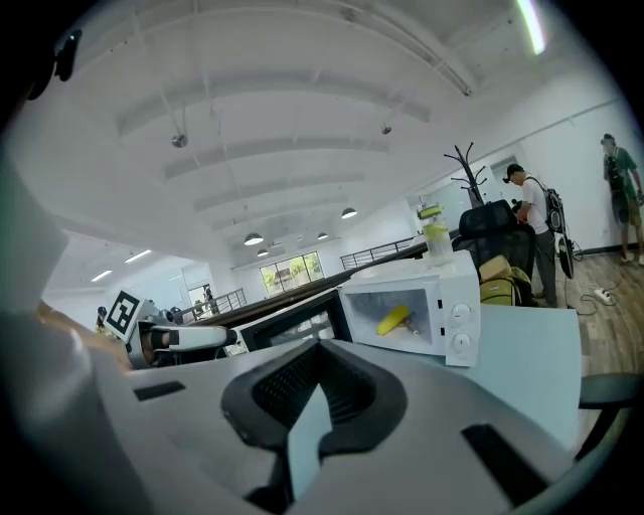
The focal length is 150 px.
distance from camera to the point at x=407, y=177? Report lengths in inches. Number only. 143.7
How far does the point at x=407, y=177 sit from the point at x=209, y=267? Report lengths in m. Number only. 6.669
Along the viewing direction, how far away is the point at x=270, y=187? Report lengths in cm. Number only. 393.7
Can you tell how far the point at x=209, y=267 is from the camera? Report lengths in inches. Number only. 171.8
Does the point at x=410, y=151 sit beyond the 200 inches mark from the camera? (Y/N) N
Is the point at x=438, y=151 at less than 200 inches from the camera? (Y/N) Y
